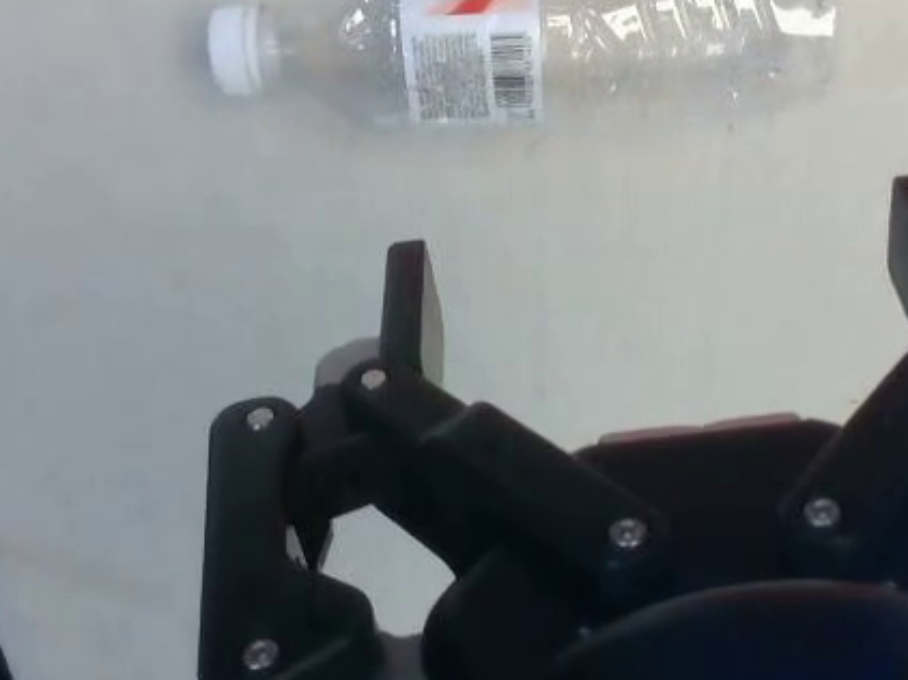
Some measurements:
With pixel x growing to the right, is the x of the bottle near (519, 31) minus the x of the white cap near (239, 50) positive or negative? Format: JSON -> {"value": "positive"}
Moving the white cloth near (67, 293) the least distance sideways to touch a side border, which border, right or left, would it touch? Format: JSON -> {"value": "left"}
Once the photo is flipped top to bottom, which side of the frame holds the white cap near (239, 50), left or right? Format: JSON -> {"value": "left"}
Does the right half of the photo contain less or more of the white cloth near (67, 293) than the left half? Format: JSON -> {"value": "less"}
